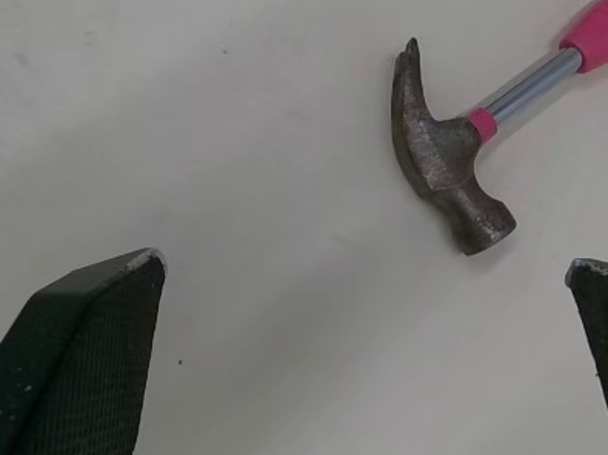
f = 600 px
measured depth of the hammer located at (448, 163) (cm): 19.3
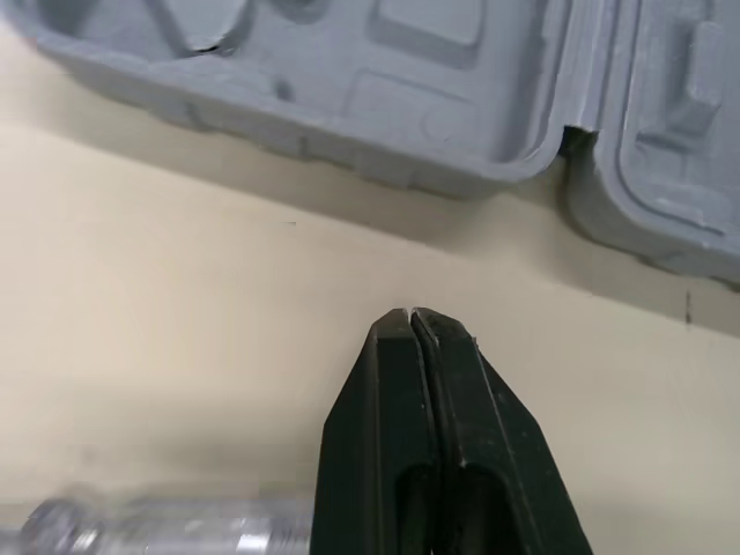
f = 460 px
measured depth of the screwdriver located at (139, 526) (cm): 8.4
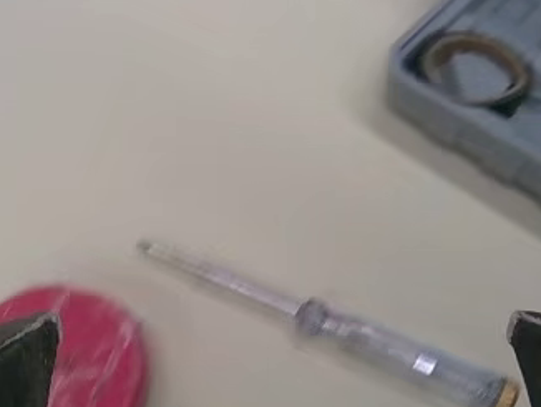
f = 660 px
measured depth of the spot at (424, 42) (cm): 27.2
